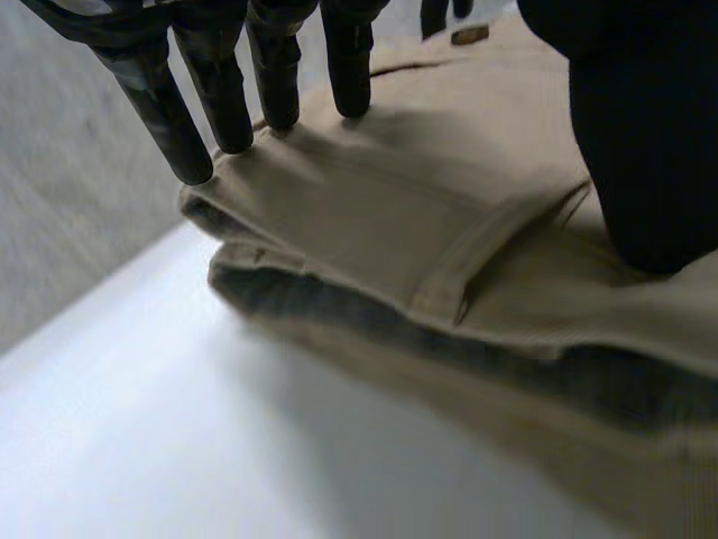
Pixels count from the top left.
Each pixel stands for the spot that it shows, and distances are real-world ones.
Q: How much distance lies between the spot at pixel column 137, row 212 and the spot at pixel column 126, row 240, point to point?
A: They're about 3.8 centimetres apart.
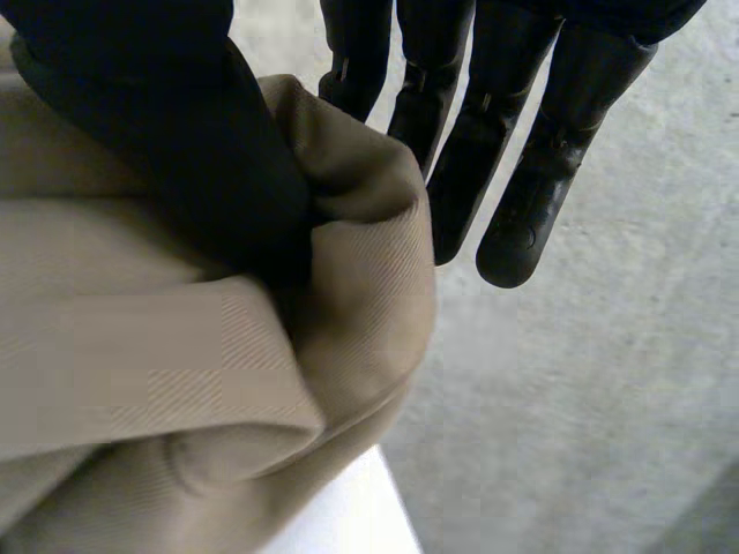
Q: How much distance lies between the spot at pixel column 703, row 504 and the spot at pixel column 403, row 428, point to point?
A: They're about 67.0 centimetres apart.
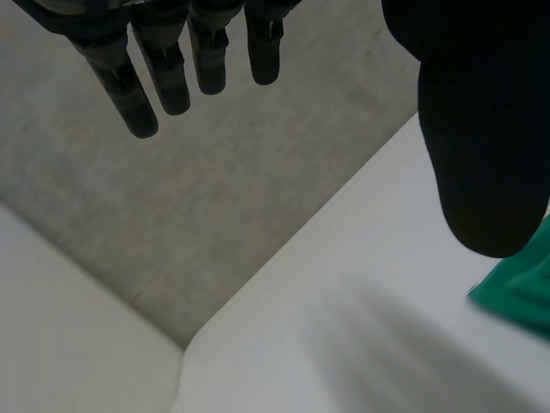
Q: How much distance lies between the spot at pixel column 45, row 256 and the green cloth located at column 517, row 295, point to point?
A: They're about 64.3 centimetres apart.
